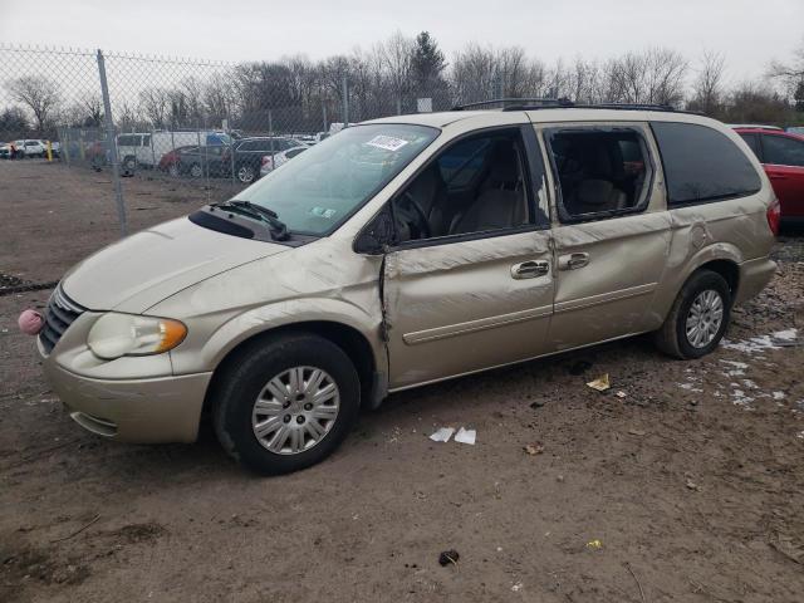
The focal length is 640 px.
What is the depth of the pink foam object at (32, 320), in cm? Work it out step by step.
Edge pixels: (30, 308), (30, 335)
True span ~ 14.2 cm
Span in pixels = 335 - 308 = 27 px
Depth = focal length * true span / span in pixels = 640 * 14.2 / 27 = 336.6 cm
